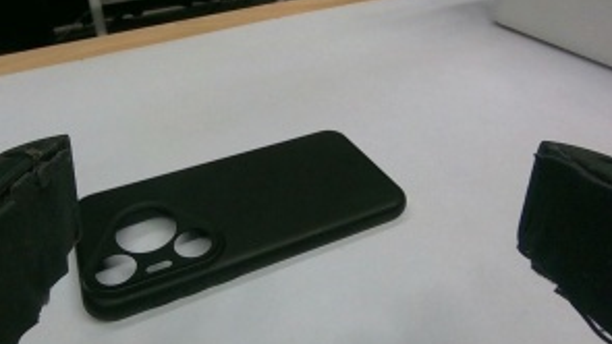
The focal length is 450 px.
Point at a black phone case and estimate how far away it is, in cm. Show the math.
Location: (276, 199)
Edges: (80, 265), (375, 167)
Size in pixels = sqrt((375 - 80)^2 + (265 - 167)^2) = 311 px
True size ≈ 16.0 cm
Distance from the camera = focal length * true size / size in pixels = 450 * 16.0 / 311 = 23.2 cm
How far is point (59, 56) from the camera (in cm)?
44.8
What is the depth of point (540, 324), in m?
0.18
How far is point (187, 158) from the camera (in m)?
0.28
